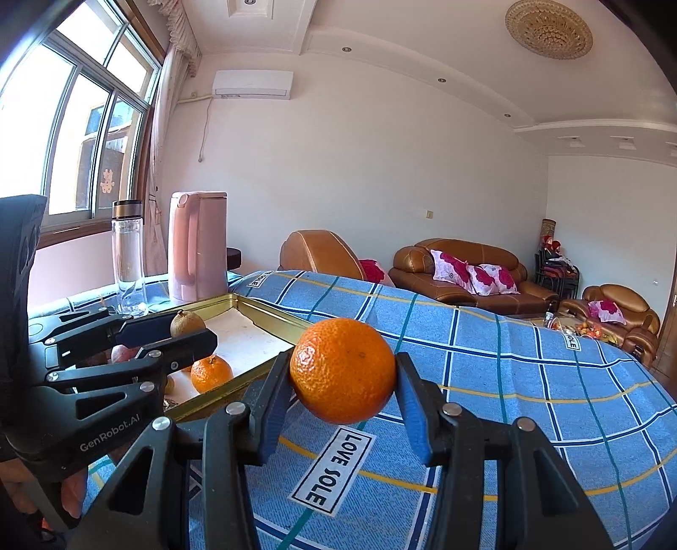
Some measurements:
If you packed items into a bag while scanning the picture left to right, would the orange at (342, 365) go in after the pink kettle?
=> yes
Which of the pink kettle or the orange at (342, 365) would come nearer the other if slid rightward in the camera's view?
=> the pink kettle
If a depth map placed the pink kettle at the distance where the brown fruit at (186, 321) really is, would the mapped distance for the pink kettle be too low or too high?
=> too low
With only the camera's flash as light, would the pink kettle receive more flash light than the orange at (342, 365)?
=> no
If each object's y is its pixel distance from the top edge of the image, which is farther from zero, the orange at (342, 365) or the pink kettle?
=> the orange
